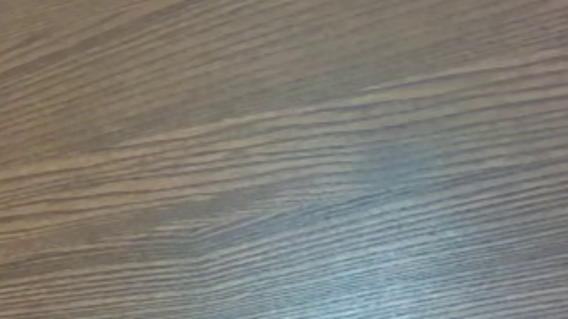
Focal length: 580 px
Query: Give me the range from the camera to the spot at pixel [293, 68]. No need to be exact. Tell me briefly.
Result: Maybe 40 centimeters.
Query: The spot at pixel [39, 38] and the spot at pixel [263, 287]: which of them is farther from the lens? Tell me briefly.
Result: Probably the spot at pixel [39, 38].
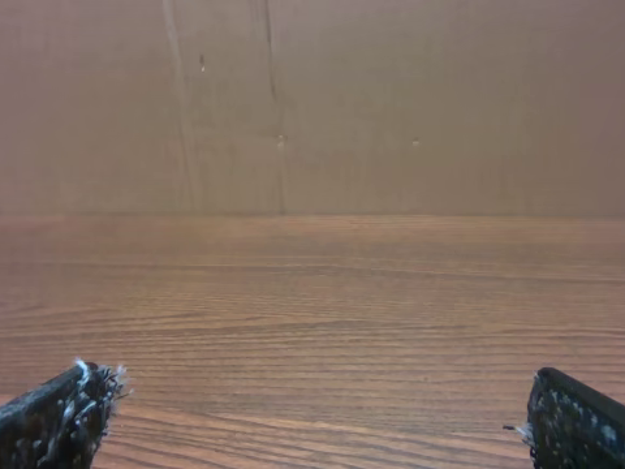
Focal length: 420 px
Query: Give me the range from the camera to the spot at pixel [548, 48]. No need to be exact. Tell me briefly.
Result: Maybe 51 centimeters.
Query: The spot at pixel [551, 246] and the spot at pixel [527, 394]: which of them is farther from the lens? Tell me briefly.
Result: Probably the spot at pixel [551, 246].
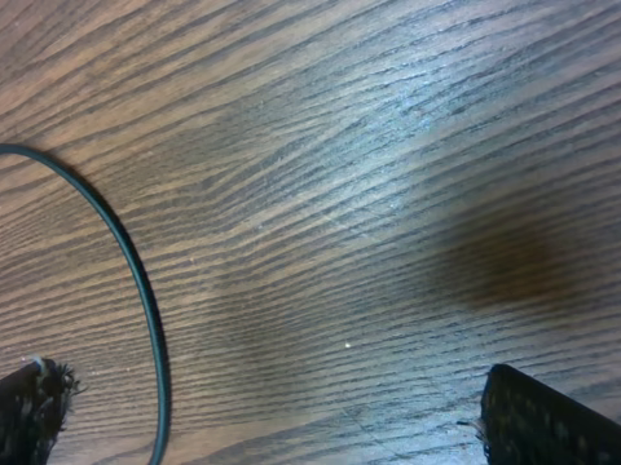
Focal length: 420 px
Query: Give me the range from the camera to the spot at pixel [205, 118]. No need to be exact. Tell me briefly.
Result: Maybe 14 centimeters.
